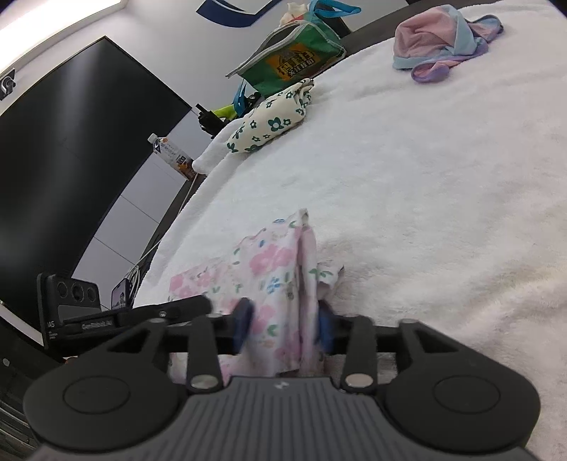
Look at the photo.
How far is the drink bottle at (174, 156) from me, looking through this camera? 753 mm
How far is the spot at (444, 337) from me, looking through this camera? 71 mm
How far is the spot at (451, 123) from me, looking through this camera? 178 mm
How far is the spot at (383, 56) from me, looking through this camera? 351 mm
How far is the spot at (422, 138) from me, looking through this camera? 194 mm
How far is the spot at (482, 255) from me, looking through this camera? 114 mm
How far is the spot at (206, 126) from where the picture was taken? 788 mm
What is the distance between the camera and the spot at (117, 251)? 1642 mm
